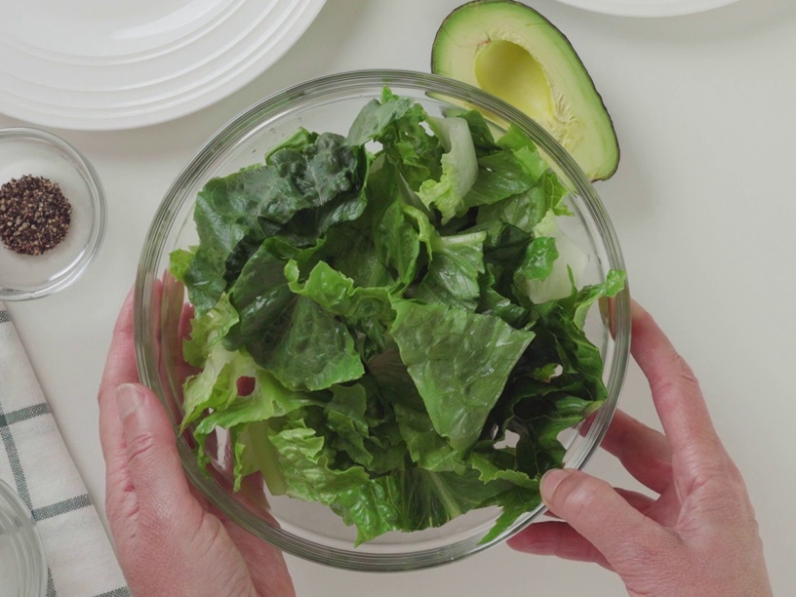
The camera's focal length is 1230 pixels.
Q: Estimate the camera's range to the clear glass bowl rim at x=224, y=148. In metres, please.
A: 0.538 metres
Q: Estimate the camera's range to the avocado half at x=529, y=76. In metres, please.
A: 0.598 metres
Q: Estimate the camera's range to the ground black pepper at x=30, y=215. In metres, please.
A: 0.606 metres
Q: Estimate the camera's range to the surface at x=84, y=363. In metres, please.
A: 0.607 metres
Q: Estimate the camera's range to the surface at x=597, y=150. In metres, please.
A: 0.580 metres
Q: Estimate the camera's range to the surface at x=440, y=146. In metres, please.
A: 0.498 metres
